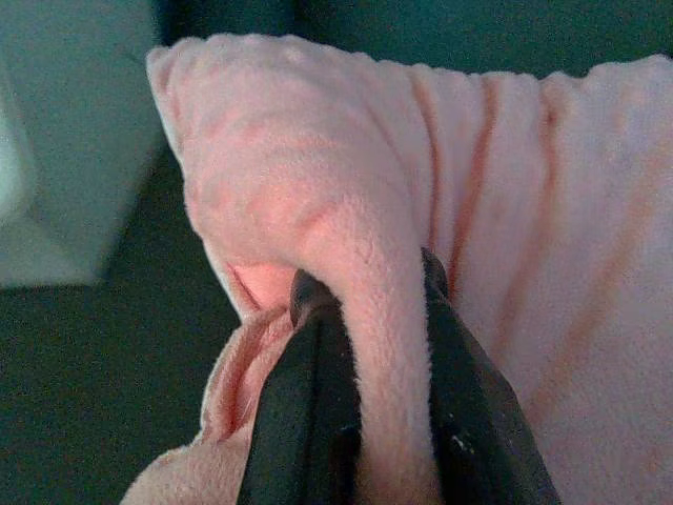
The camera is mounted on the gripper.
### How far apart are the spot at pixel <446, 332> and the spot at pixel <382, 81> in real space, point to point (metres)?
Just about 0.088 metres.

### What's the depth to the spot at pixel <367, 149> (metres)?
Estimated at 0.085 metres.

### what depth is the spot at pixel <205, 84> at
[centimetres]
Around 12.7 centimetres.

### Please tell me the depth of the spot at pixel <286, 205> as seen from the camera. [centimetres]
Roughly 7.3 centimetres.

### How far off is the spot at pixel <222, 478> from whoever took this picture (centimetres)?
Roughly 7.0 centimetres from the viewpoint.

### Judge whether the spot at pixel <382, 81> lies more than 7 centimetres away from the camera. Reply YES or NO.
YES

